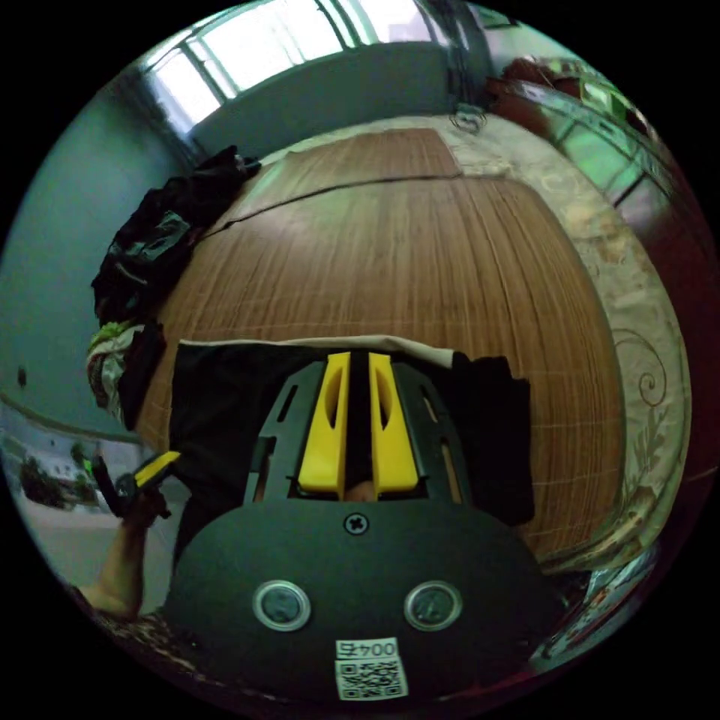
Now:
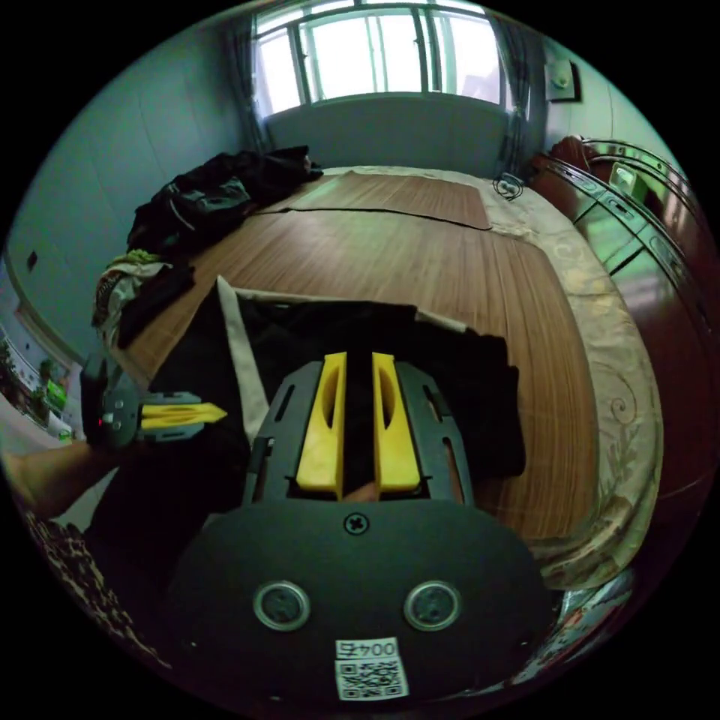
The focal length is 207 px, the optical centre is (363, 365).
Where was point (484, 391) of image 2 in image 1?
[486, 431]
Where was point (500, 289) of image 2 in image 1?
[491, 254]
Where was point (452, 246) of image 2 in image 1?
[420, 211]
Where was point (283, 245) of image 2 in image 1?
[235, 267]
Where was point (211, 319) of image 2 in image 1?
[187, 388]
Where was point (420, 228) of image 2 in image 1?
[376, 199]
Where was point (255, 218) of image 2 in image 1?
[202, 244]
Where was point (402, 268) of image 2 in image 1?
[364, 260]
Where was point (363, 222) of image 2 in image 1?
[310, 211]
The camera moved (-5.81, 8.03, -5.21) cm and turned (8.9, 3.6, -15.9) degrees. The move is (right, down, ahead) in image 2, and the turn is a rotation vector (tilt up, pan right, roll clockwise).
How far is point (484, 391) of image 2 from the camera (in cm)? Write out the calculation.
Match in image 1: (486, 431)
Lens distortion: too large to triangulate
Depth by eye: about 20.5 cm
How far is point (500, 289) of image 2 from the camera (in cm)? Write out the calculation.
Match in image 1: (491, 254)
Lens distortion: too large to triangulate
Depth by eye: about 35.0 cm
